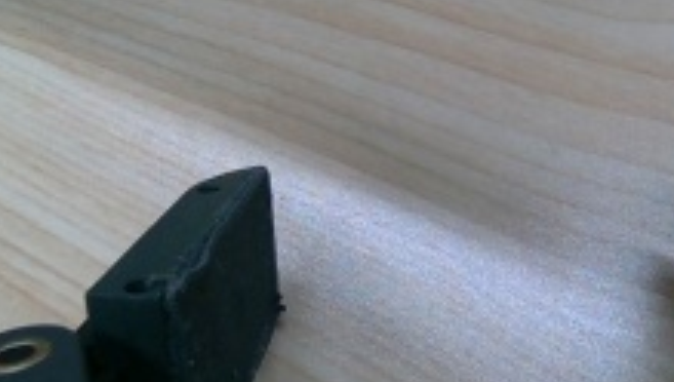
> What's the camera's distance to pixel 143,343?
67 millimeters.
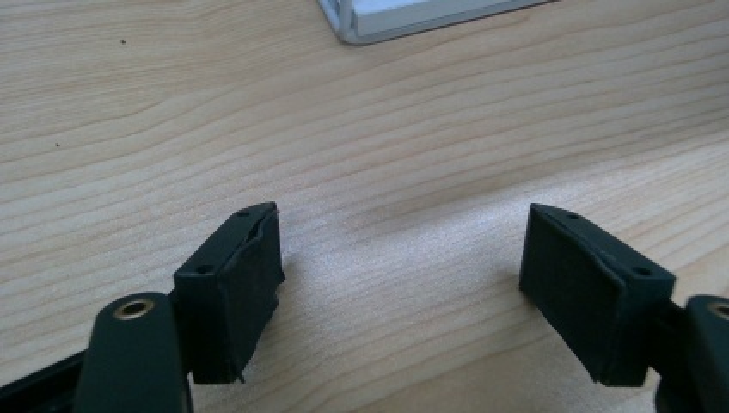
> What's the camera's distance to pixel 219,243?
74 millimeters.
